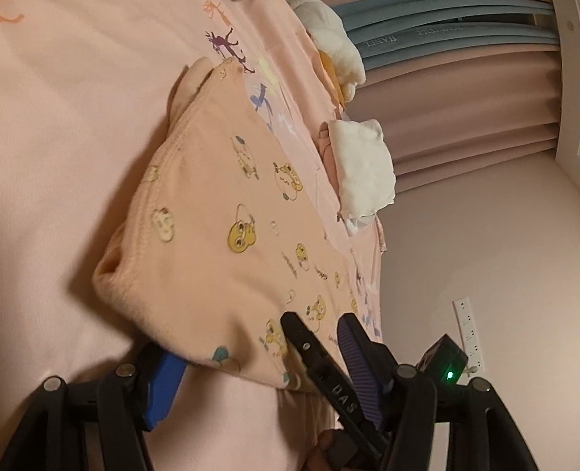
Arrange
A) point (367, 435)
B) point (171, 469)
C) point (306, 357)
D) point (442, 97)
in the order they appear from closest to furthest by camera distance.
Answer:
point (171, 469), point (367, 435), point (306, 357), point (442, 97)

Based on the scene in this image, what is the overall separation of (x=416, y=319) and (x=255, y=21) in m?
1.406

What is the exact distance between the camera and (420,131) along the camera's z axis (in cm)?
144.4

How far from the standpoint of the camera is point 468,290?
1208mm

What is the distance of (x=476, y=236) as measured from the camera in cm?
136.7

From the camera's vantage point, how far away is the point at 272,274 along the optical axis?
0.193 m

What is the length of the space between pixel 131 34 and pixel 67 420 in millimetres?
202

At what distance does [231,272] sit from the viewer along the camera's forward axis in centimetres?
14.5

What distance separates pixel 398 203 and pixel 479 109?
35.20 inches

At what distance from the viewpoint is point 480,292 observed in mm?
1168

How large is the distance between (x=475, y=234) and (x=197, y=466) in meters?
1.752

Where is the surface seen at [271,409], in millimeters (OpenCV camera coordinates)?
(-10, 115, 152)

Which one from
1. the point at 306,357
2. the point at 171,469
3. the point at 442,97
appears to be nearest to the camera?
the point at 171,469

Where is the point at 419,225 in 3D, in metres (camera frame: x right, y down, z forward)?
(0.837, -0.071, 1.611)

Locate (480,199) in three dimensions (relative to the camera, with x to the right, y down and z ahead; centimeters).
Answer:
(128.7, -25.2, 148.8)

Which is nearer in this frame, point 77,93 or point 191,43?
point 77,93

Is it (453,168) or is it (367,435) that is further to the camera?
(453,168)

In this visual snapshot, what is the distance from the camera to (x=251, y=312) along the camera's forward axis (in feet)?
0.516

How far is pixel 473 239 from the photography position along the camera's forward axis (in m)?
1.364

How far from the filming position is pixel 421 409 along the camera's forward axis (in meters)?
0.056

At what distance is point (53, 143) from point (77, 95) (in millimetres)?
29

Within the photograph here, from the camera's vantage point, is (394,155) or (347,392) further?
(394,155)

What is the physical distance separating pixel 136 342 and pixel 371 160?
694 mm
